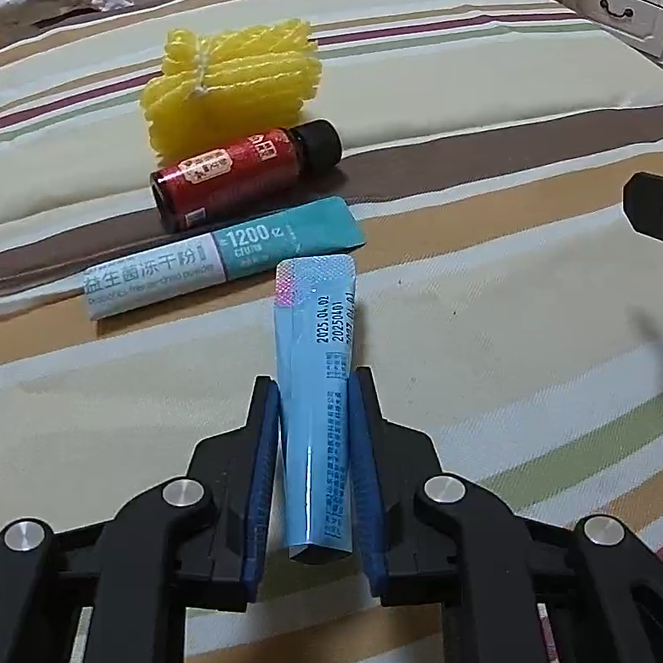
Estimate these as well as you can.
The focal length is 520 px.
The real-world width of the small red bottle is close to 2.2 centimeters.
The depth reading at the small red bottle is 17.6 centimeters.
